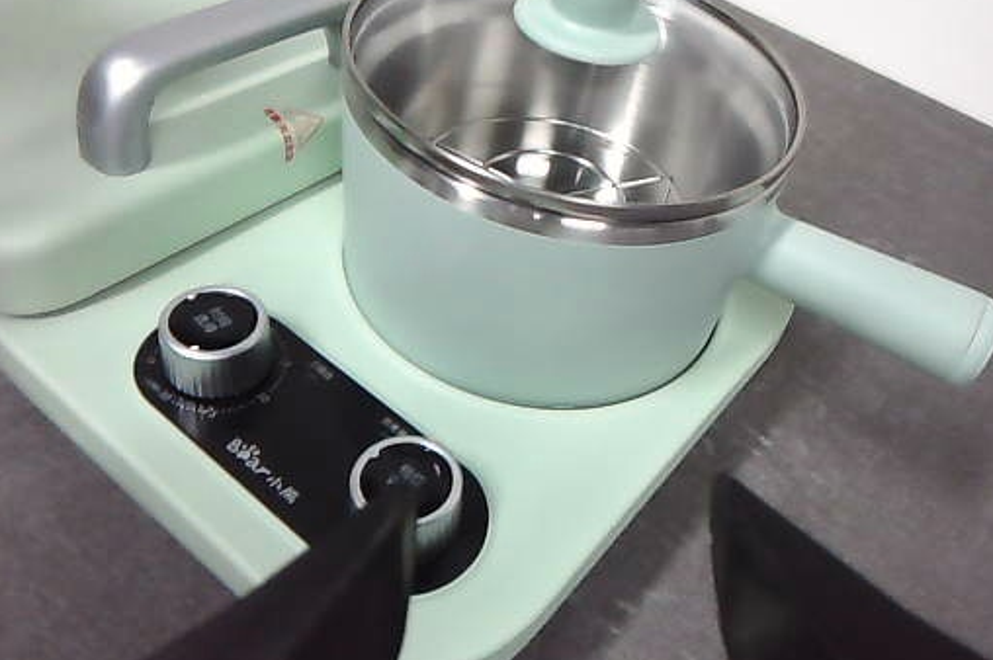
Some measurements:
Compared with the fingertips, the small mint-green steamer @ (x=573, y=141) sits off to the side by 5 mm to the right.
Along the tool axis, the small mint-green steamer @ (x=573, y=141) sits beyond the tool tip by 257 mm.
